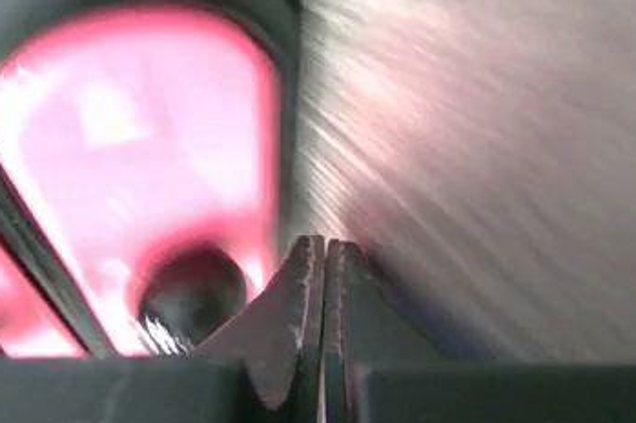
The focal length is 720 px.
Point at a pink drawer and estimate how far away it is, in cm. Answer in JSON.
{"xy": [141, 123], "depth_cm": 12.1}
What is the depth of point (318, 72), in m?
0.122
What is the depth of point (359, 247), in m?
0.132
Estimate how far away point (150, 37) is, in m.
0.109
